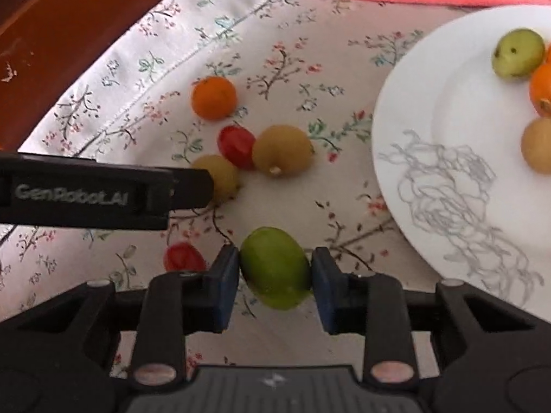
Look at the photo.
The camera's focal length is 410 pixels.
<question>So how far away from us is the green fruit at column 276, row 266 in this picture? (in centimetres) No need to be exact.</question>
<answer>13 cm</answer>
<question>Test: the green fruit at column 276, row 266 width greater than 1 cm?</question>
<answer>Yes</answer>
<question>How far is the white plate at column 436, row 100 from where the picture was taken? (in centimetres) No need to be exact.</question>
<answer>20 cm</answer>
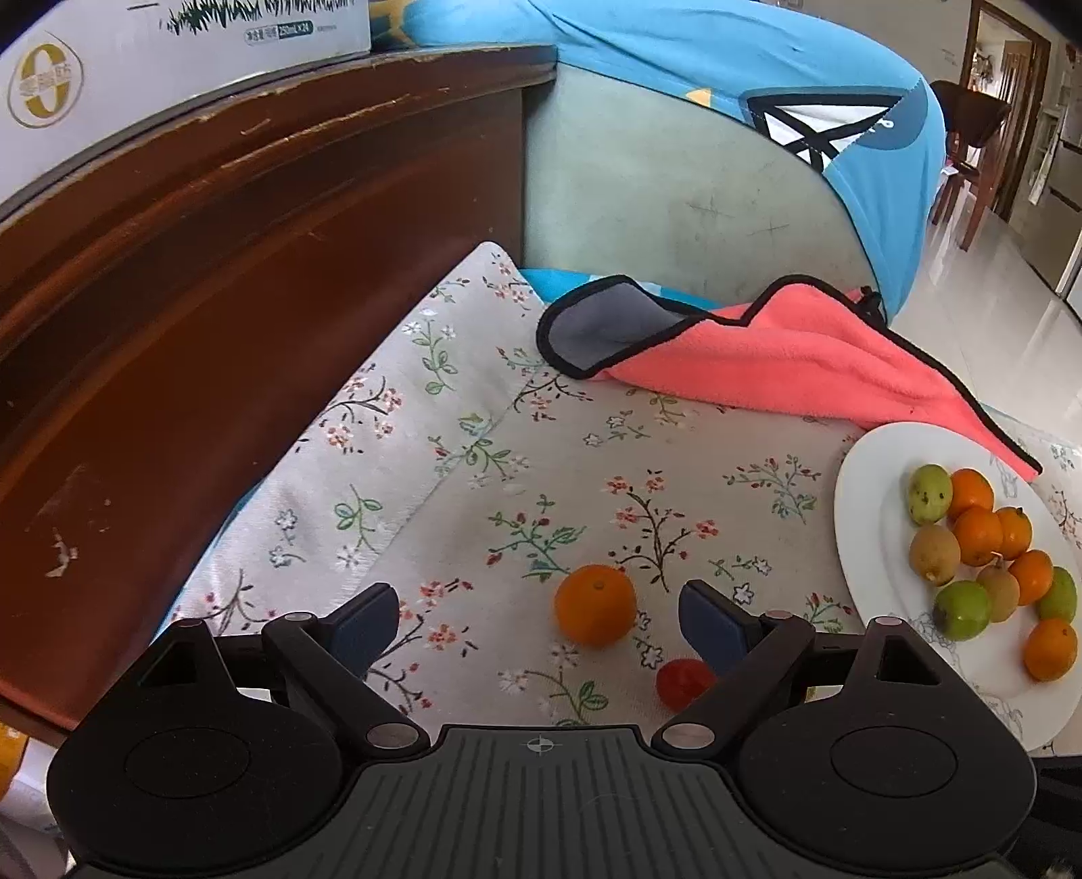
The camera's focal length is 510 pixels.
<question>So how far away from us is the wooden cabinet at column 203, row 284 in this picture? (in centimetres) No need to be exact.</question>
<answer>14 cm</answer>
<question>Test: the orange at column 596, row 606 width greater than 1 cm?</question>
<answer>Yes</answer>
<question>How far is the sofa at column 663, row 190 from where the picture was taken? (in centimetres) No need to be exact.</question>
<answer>32 cm</answer>
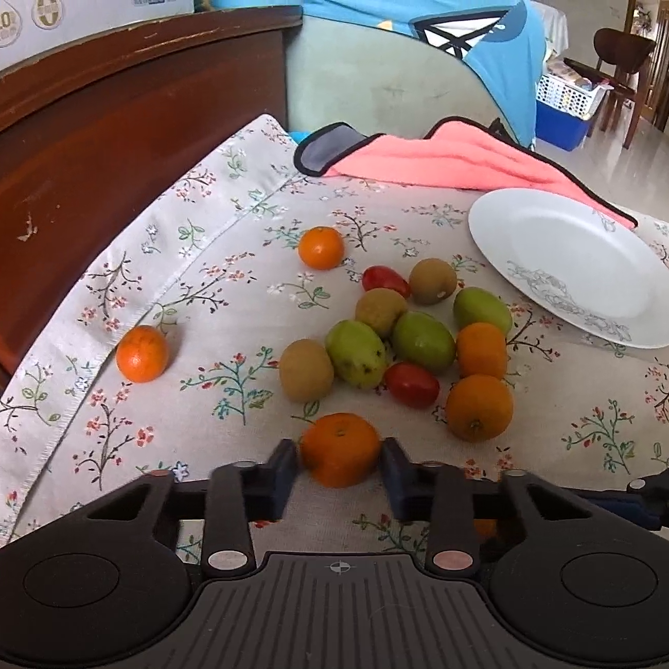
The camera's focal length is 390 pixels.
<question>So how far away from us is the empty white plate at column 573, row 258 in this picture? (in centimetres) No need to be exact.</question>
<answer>26 cm</answer>
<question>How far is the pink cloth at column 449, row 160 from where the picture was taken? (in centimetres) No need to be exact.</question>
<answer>33 cm</answer>
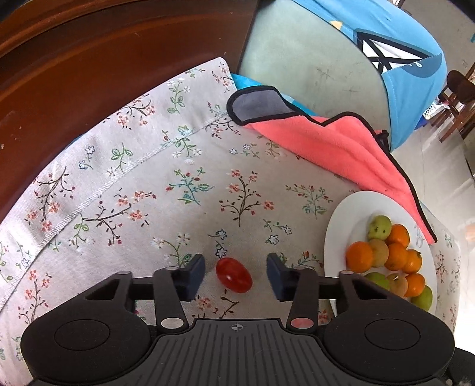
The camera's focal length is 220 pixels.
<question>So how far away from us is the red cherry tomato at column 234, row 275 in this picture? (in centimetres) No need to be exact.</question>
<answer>15 cm</answer>
